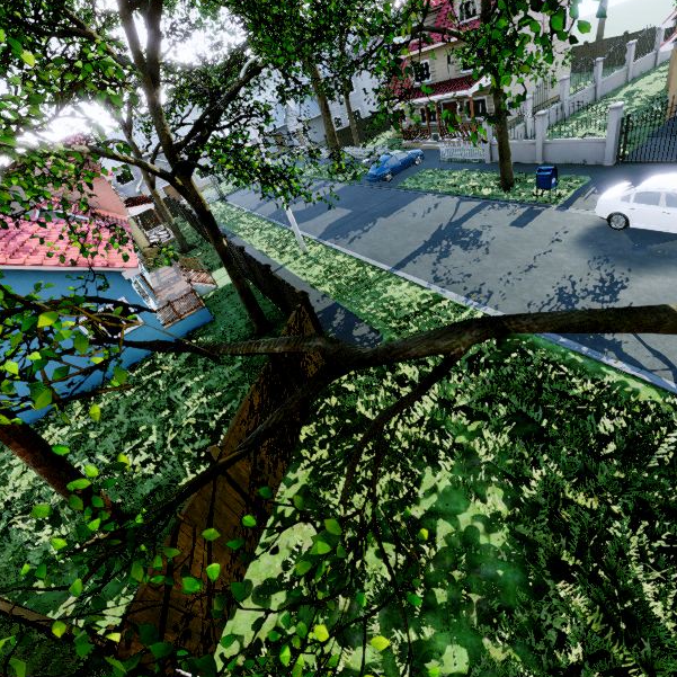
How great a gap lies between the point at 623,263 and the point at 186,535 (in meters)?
13.8

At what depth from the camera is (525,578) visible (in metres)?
6.06

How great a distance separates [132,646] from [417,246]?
15.7 meters

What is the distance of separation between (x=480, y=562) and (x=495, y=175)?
1949 cm

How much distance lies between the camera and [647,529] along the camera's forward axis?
20.3 feet

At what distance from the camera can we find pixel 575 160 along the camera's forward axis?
17.6 meters

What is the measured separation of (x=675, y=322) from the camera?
2788mm

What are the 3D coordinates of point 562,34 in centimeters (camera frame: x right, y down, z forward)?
(213, -290, 338)

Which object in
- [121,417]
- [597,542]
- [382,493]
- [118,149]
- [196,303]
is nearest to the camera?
[118,149]

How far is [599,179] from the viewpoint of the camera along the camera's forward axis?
15.7m

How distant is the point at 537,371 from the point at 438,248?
823 centimetres

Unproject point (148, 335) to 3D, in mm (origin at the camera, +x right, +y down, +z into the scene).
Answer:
(-8331, -170, 15679)

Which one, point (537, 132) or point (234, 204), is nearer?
point (537, 132)

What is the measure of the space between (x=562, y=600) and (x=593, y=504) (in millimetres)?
1697

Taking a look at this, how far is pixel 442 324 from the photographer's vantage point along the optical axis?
11623mm

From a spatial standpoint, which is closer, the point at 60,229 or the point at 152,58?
the point at 152,58

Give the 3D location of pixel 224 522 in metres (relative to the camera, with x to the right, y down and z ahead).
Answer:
(-2.20, 3.53, 7.03)

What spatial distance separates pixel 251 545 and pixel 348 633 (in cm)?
259

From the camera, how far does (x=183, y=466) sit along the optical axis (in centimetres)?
1068

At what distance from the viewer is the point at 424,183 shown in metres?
22.7

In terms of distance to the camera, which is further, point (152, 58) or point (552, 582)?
point (152, 58)

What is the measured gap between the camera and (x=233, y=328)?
51.3 ft

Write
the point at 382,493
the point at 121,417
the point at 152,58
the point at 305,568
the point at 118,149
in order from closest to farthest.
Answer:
the point at 305,568, the point at 118,149, the point at 382,493, the point at 152,58, the point at 121,417
